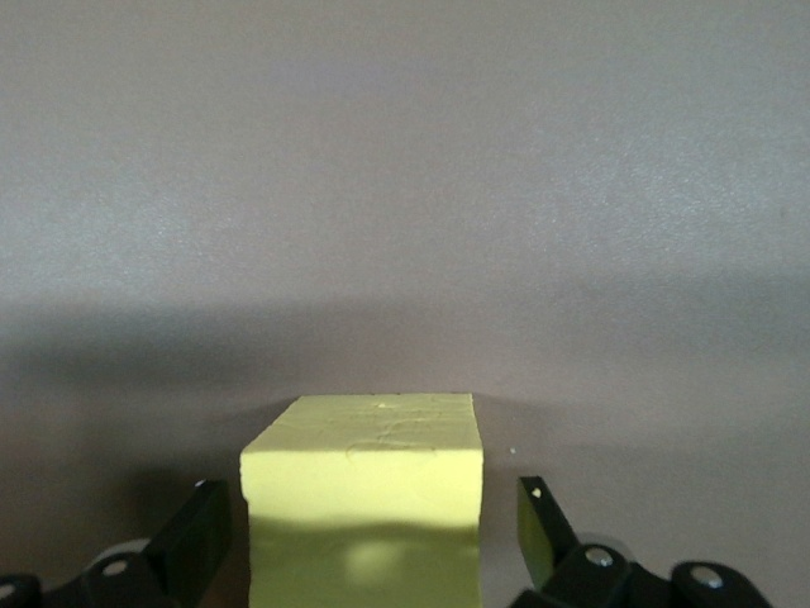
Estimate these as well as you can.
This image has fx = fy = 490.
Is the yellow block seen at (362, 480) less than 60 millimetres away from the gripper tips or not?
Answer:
Yes.
